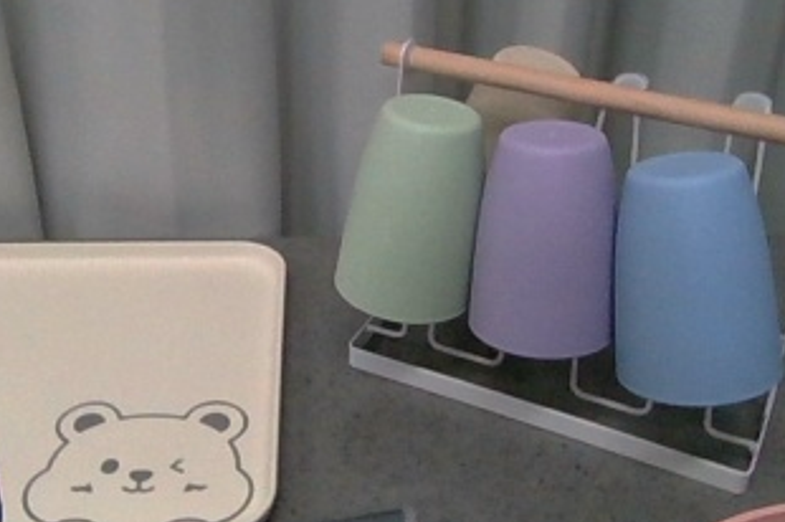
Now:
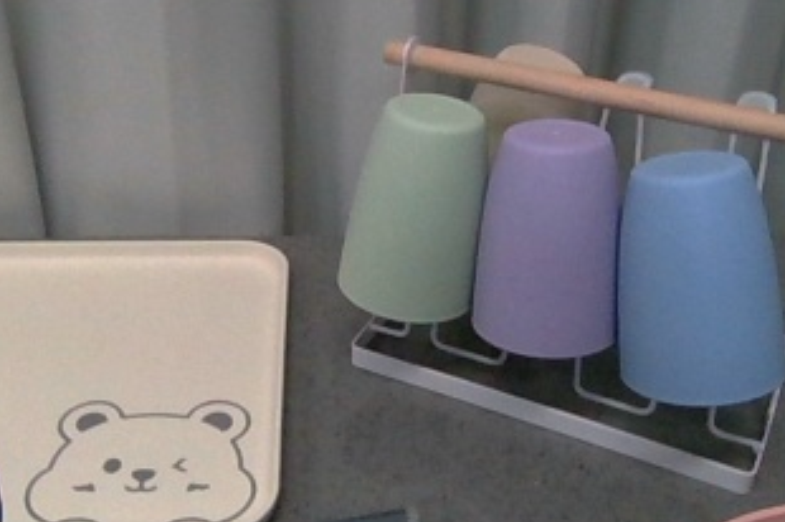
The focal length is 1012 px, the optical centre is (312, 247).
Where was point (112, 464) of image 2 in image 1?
[110, 465]
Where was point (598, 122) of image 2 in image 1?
[595, 123]
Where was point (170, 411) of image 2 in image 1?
[168, 412]
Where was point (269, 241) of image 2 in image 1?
[267, 243]
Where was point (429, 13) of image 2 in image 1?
[425, 15]
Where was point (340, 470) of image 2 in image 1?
[337, 470]
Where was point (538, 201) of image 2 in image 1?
[534, 202]
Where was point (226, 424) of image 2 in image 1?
[224, 425]
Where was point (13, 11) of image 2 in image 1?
[11, 13]
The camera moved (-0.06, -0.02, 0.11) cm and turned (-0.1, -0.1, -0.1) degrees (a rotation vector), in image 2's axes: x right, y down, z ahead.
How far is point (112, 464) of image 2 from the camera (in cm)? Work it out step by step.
Match in image 1: (110, 465)
Lens distortion: small
Corrected for the turn = (110, 465) rotated by (0.1, 0.1, 0.1) degrees = (112, 463)
Parallax in y = 463 − 464 = -1 px, too small to triangulate
Estimated depth ≈ 53.2 cm
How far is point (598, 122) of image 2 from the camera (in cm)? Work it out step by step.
Match in image 1: (595, 123)
Lens distortion: small
Corrected for the turn = (595, 123) rotated by (0.1, 0.1, 0.1) degrees = (597, 122)
Parallax in x = 597 − 598 = -1 px, too small to triangulate
Estimated depth ≈ 52.8 cm
